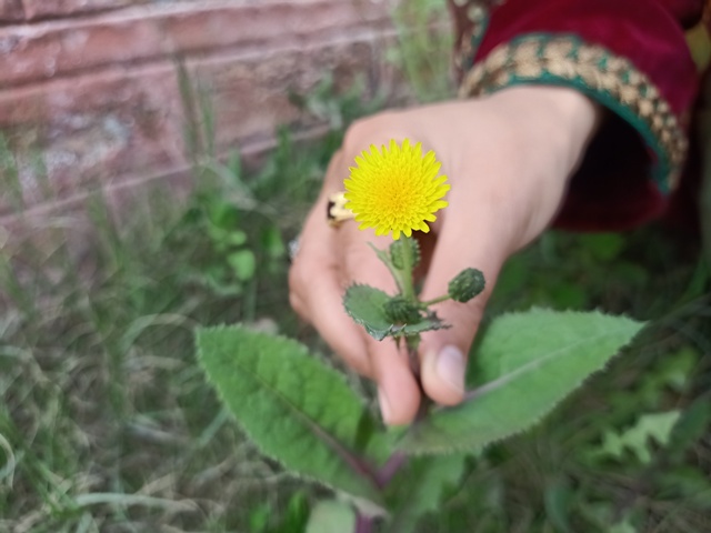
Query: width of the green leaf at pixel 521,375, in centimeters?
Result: 4.4 cm
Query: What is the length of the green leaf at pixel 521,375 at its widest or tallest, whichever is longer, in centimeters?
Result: 10.9 cm
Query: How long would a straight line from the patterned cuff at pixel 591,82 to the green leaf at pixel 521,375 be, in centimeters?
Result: 16.2 cm
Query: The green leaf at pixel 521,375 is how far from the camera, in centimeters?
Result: 48.1 cm
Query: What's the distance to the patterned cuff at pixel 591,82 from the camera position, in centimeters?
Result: 55.3 cm
